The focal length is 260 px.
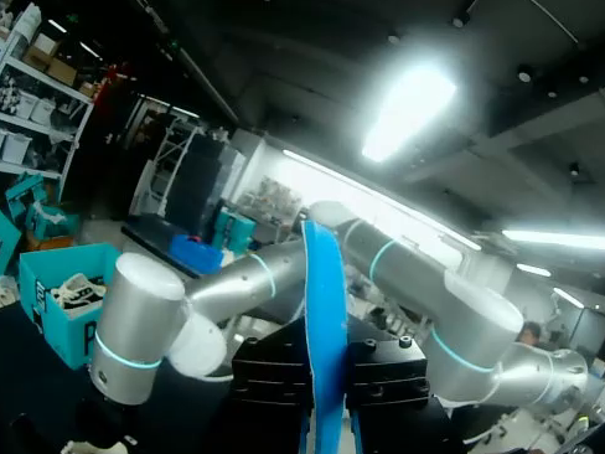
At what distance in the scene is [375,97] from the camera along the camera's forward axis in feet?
10.411

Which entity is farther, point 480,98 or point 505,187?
point 505,187

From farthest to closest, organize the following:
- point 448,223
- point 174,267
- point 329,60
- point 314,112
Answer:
point 448,223 > point 314,112 > point 329,60 > point 174,267

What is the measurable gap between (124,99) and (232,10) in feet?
9.405

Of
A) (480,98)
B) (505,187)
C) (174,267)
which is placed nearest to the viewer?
(174,267)

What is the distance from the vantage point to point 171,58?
3621 mm

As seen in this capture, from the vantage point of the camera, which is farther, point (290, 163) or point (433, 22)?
point (290, 163)

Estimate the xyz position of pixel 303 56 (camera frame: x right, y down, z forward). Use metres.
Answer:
(-0.045, -2.297, 3.007)

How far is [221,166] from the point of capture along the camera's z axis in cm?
186.3

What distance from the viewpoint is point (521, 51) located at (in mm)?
1205

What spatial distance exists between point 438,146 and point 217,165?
3.337 metres

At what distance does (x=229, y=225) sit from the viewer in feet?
7.073

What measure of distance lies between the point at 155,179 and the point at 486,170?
562.1cm

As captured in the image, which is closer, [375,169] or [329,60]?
[329,60]

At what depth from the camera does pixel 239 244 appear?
2.212 meters

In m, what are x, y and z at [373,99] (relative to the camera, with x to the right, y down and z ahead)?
(0.959, -1.770, 3.240)

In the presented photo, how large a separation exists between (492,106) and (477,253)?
161.20 inches

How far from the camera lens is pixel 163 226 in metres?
1.888

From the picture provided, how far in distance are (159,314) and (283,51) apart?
3.804 meters

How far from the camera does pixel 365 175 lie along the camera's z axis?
5375 millimetres

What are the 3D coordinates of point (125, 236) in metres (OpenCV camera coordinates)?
(-1.281, 0.071, 1.579)

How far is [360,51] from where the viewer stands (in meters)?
2.463

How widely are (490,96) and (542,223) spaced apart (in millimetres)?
3293
